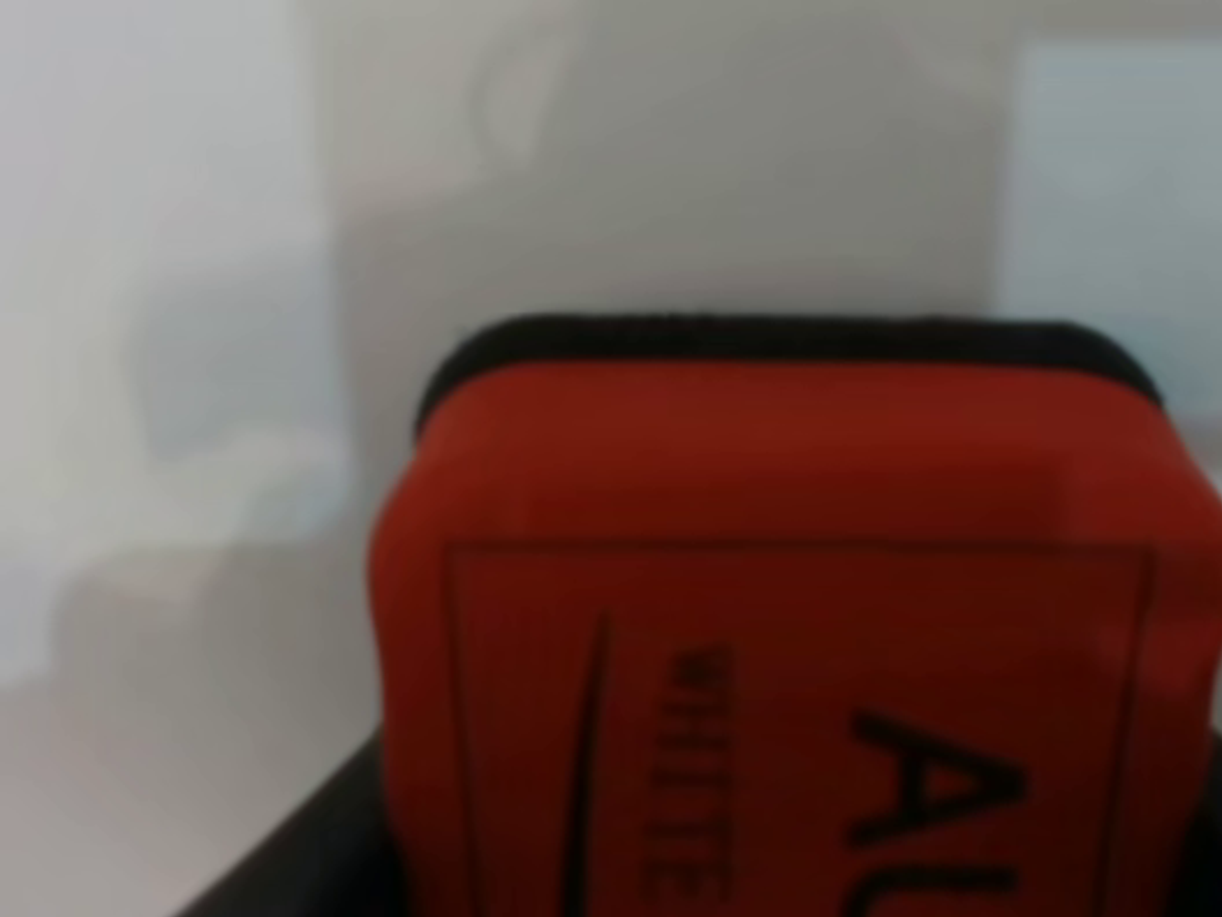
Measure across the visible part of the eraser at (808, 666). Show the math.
Real span ≈ 5.5 cm
Opposite edges: (383, 666), (1218, 666)
Span in pixels = 1218 - 383 = 835 px
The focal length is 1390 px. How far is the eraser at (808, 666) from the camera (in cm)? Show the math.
Distance = focal length × real span / span in pixels = 1390 × 5.5 / 835 = 9.2 cm
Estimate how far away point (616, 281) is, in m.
0.11
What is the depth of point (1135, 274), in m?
0.11
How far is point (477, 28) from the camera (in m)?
0.10
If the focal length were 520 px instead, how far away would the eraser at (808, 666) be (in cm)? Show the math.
Distance = focal length × real span / span in pixels = 520 × 5.5 / 835 = 3.4 cm
